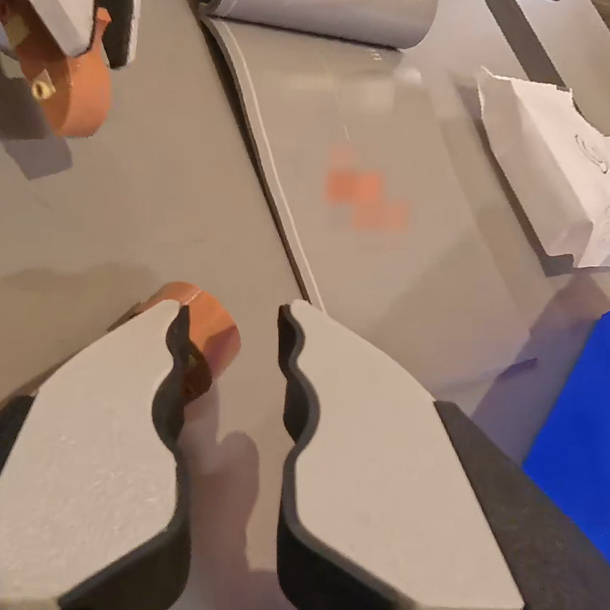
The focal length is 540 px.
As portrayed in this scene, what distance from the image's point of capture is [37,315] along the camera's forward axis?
0.154m

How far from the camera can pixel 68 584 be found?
0.191 ft

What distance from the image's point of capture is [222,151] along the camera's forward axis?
22.5cm

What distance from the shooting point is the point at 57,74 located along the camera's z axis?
0.468 ft

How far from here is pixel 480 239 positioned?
0.296 m

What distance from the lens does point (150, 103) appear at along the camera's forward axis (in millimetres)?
214

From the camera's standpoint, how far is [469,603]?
0.210 feet

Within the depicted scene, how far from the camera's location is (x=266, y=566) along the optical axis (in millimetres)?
161
